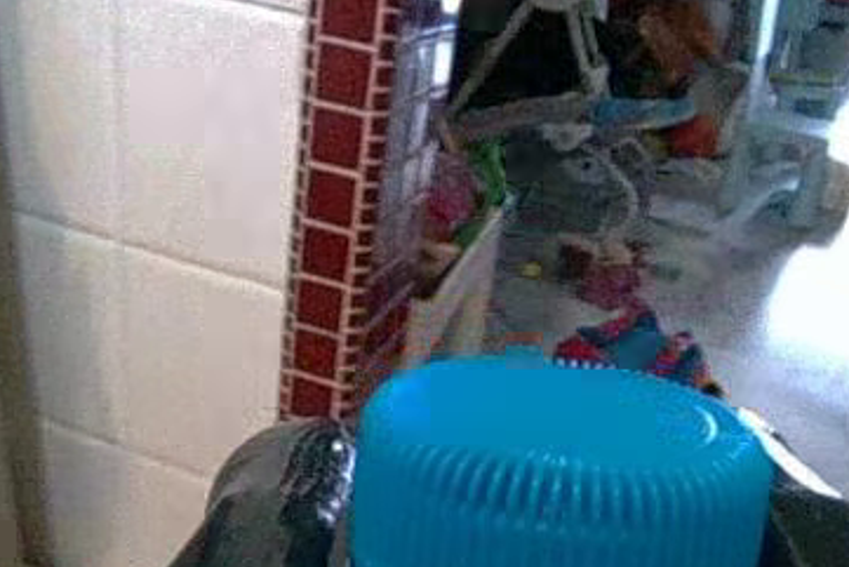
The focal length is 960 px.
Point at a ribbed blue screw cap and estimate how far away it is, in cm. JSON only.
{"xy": [558, 523], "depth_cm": 6.0}
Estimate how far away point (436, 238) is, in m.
1.077
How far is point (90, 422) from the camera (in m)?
0.963
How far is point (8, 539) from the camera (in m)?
0.932
